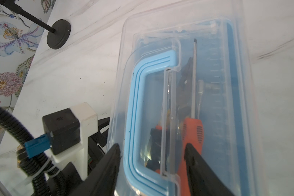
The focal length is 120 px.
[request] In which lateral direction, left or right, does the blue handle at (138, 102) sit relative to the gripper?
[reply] left
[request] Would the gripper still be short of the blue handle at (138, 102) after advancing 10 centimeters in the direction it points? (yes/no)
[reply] no
